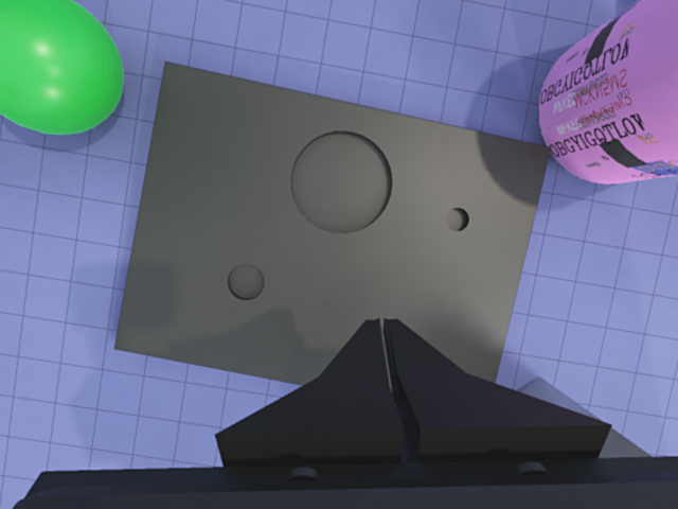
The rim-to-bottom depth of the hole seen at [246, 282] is 0.4 centimeters.
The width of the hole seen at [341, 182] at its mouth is 5.0 centimeters.
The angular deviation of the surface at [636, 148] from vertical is 0 deg.
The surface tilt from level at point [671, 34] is 90 deg.
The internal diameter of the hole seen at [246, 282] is 1.8 centimeters.
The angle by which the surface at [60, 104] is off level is 61 deg.
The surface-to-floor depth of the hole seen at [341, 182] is 0.5 centimeters.
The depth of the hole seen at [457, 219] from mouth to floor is 0.5 centimeters.
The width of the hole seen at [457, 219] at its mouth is 1.2 centimeters.
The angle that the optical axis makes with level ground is 86 deg.
